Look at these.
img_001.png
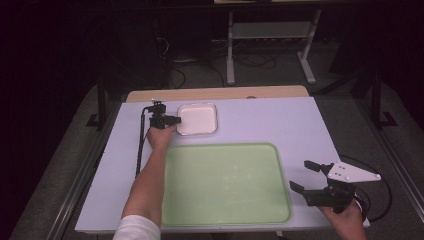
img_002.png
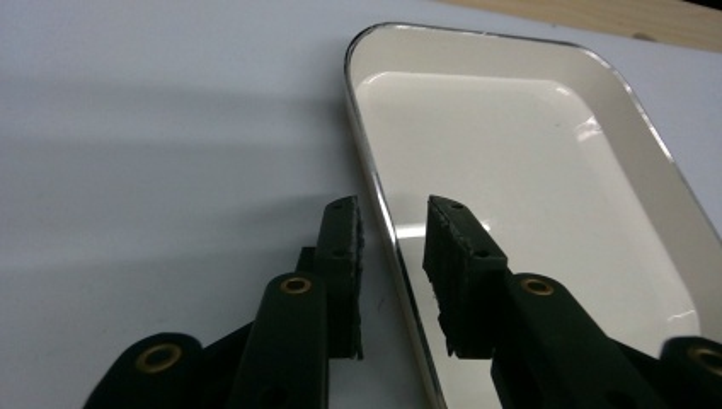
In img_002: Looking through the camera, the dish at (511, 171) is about 6 inches away.
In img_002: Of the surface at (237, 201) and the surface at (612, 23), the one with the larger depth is the surface at (612, 23).
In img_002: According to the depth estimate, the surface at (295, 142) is 5 inches from the camera.
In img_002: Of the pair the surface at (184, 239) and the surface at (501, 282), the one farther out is the surface at (184, 239).
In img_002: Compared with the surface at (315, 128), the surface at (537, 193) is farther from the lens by 1 inch.
